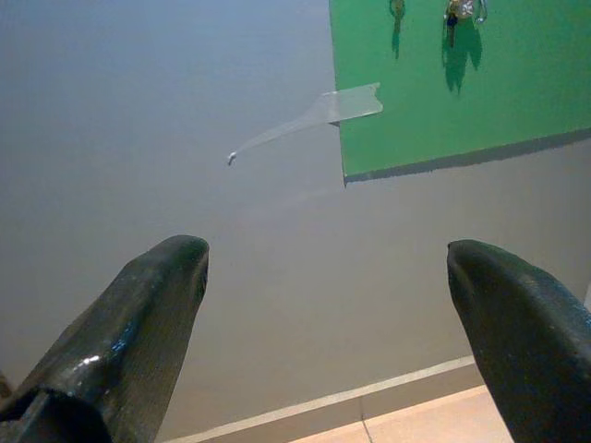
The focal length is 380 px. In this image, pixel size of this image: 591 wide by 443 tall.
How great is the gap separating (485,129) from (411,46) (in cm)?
19.4

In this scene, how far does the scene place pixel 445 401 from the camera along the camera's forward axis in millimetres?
889

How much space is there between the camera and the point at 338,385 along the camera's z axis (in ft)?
2.729

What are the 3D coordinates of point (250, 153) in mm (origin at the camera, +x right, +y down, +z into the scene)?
(-70, -97, 539)

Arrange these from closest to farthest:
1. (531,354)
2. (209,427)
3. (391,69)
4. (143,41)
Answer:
(531,354) < (143,41) < (391,69) < (209,427)

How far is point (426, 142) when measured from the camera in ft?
1.933

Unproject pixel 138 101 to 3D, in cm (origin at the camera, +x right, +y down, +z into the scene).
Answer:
(-20.5, -15.2, 47.6)

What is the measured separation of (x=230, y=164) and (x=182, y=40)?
169 millimetres

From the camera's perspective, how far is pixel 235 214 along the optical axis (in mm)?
577

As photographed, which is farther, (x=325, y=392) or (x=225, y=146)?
(x=325, y=392)

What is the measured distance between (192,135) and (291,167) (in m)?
0.148

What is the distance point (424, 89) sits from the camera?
1.798 feet

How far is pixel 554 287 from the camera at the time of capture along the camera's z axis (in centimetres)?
7.0

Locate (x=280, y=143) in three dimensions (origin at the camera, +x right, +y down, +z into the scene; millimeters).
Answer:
(-27, -112, 541)

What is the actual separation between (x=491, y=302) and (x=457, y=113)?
0.568 m

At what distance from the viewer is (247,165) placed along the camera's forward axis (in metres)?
0.547

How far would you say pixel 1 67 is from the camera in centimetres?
42.6

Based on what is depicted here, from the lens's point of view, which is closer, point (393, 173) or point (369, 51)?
point (369, 51)

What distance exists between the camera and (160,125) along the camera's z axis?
0.495 meters

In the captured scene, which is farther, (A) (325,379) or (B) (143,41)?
(A) (325,379)

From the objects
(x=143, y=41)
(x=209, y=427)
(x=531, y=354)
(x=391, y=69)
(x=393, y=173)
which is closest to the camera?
(x=531, y=354)

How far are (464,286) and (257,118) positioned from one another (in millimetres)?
465
